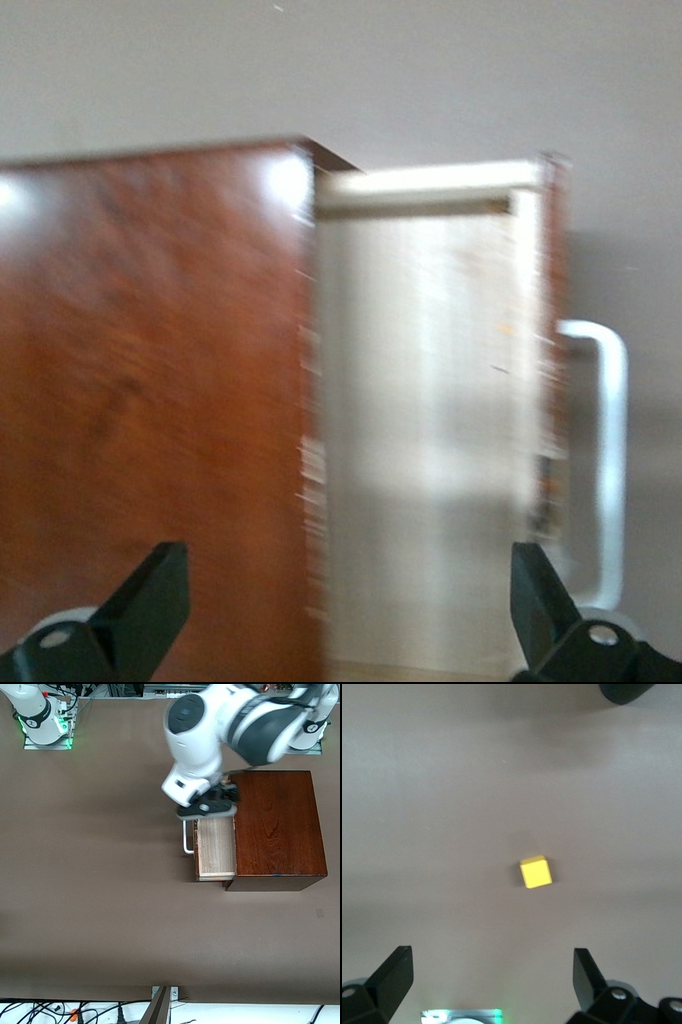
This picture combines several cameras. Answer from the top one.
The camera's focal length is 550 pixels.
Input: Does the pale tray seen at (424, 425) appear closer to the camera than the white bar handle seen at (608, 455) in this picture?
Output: Yes.
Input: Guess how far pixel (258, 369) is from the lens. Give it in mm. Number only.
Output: 272
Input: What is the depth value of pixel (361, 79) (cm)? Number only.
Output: 44.3
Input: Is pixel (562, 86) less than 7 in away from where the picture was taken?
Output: No.
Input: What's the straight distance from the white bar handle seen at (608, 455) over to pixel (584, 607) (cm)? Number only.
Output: 13.2
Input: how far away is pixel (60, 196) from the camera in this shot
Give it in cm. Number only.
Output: 29.7
